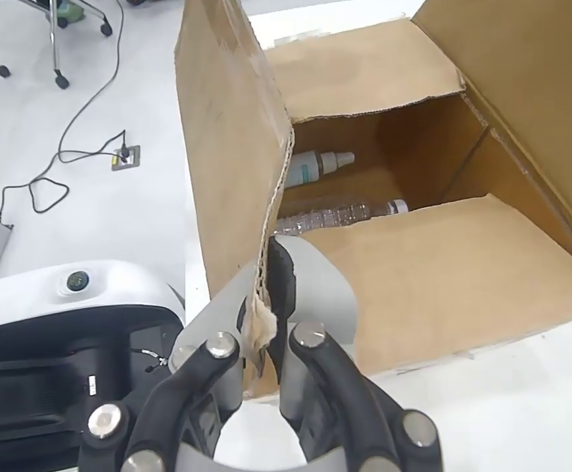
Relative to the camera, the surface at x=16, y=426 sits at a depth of 0.55 m.
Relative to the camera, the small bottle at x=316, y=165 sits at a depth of 0.39 m.
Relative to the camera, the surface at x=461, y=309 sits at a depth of 0.19 m.
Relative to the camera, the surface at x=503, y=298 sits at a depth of 0.19 m.
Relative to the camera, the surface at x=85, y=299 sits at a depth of 0.63 m.
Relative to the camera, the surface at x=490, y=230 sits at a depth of 0.23 m.
